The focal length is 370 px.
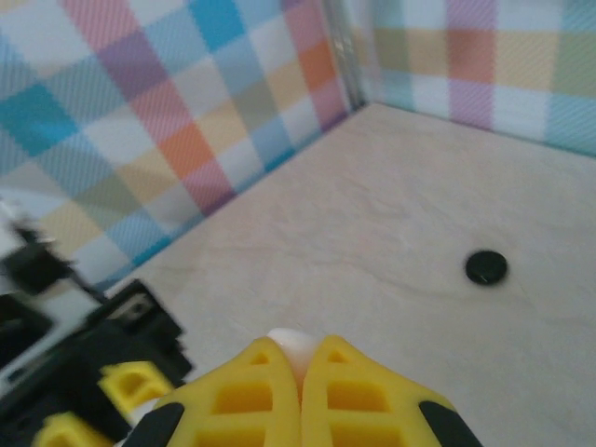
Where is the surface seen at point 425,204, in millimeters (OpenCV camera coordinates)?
(206, -32, 572)

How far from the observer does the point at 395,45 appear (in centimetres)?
71.7

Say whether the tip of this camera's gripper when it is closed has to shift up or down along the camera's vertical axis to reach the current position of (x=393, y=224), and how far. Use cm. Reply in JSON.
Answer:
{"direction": "up", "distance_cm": 3.5}

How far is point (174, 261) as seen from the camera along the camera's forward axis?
0.681 meters

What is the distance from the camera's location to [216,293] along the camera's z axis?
0.585 meters

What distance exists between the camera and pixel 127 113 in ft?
2.074

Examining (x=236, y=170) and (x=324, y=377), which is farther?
(x=236, y=170)

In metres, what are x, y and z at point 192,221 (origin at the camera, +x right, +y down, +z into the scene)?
(-0.220, -0.008, 0.793)

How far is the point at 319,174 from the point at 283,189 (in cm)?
7.7

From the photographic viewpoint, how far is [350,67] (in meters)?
0.839

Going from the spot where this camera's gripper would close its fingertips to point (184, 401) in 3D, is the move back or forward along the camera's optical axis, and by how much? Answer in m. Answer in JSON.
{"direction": "back", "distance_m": 0.029}

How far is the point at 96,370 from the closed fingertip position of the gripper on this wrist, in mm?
117

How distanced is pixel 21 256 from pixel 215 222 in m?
0.588

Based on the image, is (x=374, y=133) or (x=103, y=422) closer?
(x=103, y=422)

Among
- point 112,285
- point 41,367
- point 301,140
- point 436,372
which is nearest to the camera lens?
point 41,367

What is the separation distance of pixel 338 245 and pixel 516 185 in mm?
277

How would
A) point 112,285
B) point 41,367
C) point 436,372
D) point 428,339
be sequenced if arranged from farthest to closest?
1. point 112,285
2. point 428,339
3. point 436,372
4. point 41,367

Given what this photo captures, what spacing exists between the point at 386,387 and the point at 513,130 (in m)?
0.687

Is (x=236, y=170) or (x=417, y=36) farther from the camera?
(x=236, y=170)

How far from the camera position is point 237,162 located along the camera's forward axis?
79.8 centimetres

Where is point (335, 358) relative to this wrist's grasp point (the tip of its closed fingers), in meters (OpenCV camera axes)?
(0.008, -0.005, -0.012)

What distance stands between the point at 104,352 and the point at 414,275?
0.406 meters

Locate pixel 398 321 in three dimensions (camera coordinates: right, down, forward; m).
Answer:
(0.128, 0.119, 0.448)

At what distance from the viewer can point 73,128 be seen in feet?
1.953

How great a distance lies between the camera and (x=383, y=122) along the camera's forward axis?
781 millimetres

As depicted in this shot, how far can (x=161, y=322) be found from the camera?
0.198m

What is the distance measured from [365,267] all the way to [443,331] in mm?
139
